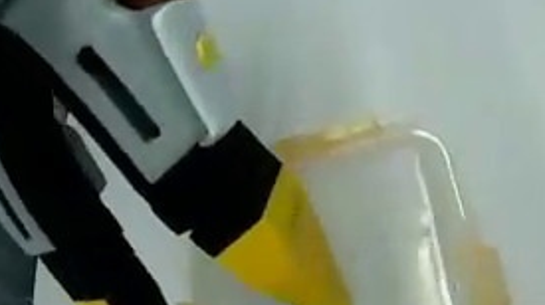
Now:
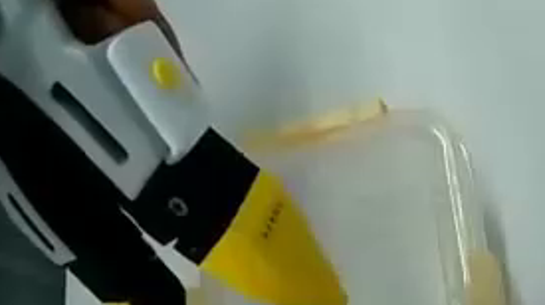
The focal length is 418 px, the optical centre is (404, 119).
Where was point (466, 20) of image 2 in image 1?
[444, 47]
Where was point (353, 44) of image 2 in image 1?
[336, 68]
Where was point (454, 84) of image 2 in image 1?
[435, 104]
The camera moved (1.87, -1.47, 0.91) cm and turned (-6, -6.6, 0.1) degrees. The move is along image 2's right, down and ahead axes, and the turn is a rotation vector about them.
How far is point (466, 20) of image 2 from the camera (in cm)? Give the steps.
Match in image 1: (444, 47)
Lens distortion: small
Corrected for the turn = (444, 47) rotated by (6, 6.6, -0.1) degrees = (495, -1)
Parallax in x = 495 − 466 = 29 px
Pixels from centre = 495 − 404 = 91 px
Depth = (focal length × move right − pixels from centre × move ahead) ÷ parallax = (418 × 1.87 − 91 × 0.91) ÷ 29 = (781.66 − 82.81) ÷ 29 = 698.85 ÷ 29 = 24.1 cm
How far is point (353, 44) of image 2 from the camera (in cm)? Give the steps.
Match in image 1: (336, 68)
Lens distortion: small
Corrected for the turn = (336, 68) rotated by (6, 6.6, -0.1) degrees = (384, 24)
Parallax in x = 384 − 353 = 31 px
Pixels from centre = 384 − 404 = -20 px
Depth = (focal length × move right − pixels from centre × move ahead) ÷ parallax = (418 × 1.87 − (-20) × 0.91) ÷ 31 = (781.66 − (-18.2)) ÷ 31 = 799.86 ÷ 31 = 25.8 cm
